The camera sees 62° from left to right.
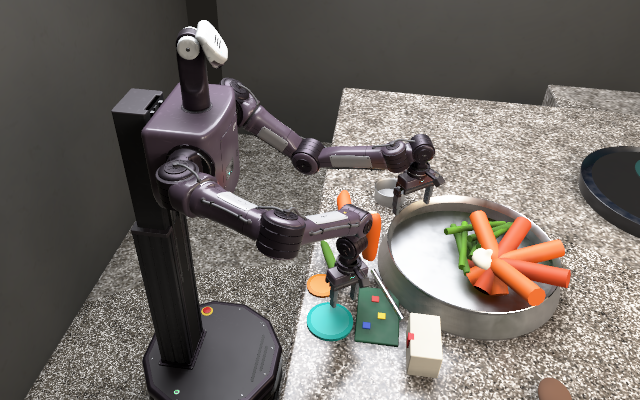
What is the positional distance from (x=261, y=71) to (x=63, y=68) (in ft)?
4.965

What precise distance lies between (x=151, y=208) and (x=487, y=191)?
121.2 centimetres

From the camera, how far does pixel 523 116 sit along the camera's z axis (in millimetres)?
2490

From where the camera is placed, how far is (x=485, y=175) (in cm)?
209.4

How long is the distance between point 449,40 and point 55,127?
2.229m

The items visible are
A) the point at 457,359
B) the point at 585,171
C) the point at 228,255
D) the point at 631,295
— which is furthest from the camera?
the point at 228,255

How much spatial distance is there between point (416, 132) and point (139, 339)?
153.2 centimetres

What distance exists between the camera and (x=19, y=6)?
1856 millimetres

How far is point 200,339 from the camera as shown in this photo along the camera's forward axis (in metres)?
2.060

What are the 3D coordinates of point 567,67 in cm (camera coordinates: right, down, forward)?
(149.2, -79.9, 322.1)

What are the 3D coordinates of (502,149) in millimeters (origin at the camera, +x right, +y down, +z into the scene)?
(769, -213, 2252)

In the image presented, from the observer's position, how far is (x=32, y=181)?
2.036 meters

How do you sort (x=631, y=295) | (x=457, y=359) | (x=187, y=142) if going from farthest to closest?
(x=631, y=295) > (x=457, y=359) > (x=187, y=142)

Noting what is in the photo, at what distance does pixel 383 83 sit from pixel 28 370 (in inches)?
98.02

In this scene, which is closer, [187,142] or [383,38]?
[187,142]

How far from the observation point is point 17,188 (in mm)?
1952

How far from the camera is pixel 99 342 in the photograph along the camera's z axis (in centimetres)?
236.2

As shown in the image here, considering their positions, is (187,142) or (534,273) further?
(534,273)

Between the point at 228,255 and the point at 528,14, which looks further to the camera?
the point at 528,14

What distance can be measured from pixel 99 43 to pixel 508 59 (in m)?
2.295

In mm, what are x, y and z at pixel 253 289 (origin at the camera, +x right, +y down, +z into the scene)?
(-329, 443, 2643)

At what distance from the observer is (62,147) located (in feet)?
7.259

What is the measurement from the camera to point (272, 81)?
3.522 meters
